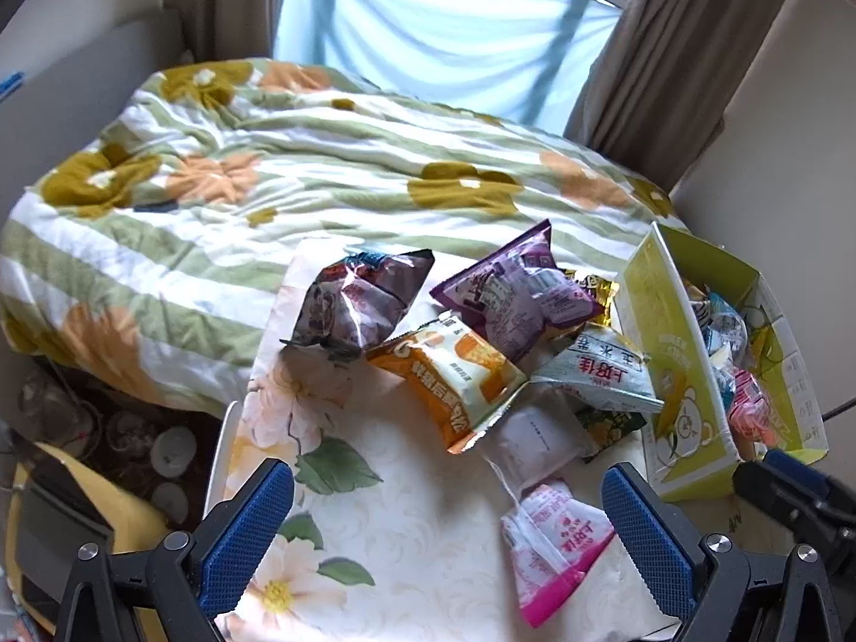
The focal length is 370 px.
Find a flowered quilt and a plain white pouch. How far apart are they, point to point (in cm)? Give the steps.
Flowered quilt: pixel (240, 172), depth ≈ 70.5 cm
Plain white pouch: pixel (534, 443), depth ≈ 30.2 cm
Offset in the image plane ≈ 78.6 cm
Depth offset = 70.5 − 30.2 = 40.3 cm
Distance = √(offset in the image plane² + depth offset²) = √(78.6² + 40.3²) = 88.3 cm
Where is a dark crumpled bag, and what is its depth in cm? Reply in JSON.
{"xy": [359, 304], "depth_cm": 28.1}
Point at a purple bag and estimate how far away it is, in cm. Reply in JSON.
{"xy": [510, 297], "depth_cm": 32.4}
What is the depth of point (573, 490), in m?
0.321
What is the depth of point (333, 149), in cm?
78.2
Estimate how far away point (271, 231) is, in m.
0.637
